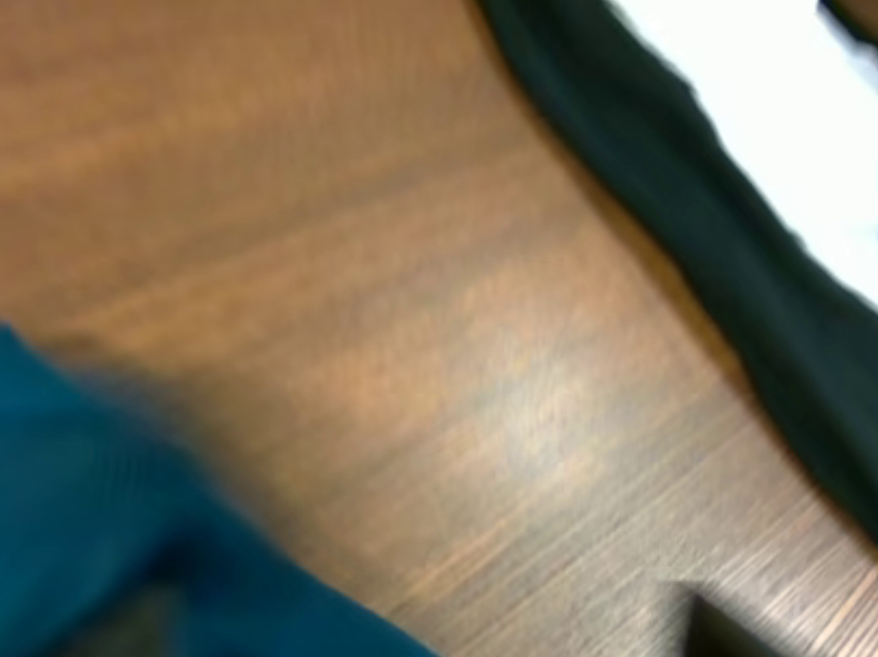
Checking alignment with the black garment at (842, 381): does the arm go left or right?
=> Right.
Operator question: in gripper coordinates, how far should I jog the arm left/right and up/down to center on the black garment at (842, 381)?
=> Right 214 mm; down 91 mm.
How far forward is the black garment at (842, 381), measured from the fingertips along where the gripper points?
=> 250 mm.
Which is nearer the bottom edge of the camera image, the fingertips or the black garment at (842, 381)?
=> The fingertips.
